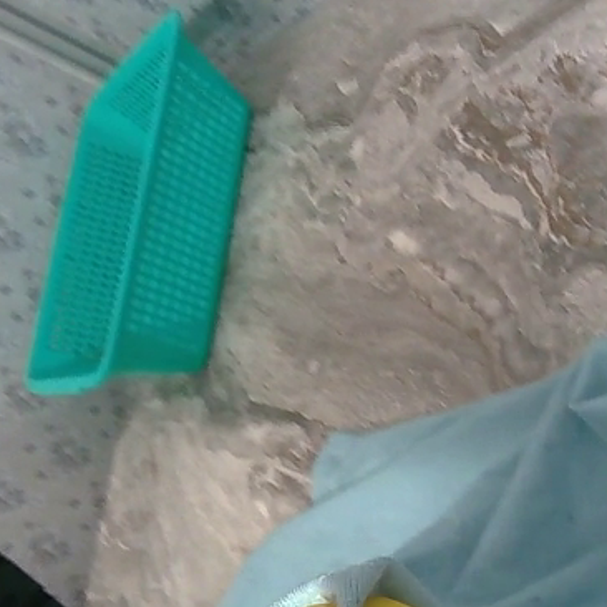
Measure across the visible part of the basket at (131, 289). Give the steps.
Physical size ≈ 31.1 cm
Edge pixels: (116, 374), (182, 27)
Size in the image = √((182 - 116)² + (374 - 27)²) = 353 px
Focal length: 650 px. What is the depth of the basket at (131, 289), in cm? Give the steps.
Depth = focal length × physical size / size in the image = 650 × 31.1 / 353 = 57.3 cm
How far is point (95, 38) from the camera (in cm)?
75.3
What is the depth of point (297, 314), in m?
0.512
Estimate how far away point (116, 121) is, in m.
0.749
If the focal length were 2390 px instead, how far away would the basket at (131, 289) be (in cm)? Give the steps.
Depth = focal length × physical size / size in the image = 2390 × 31.1 / 353 = 210.6 cm
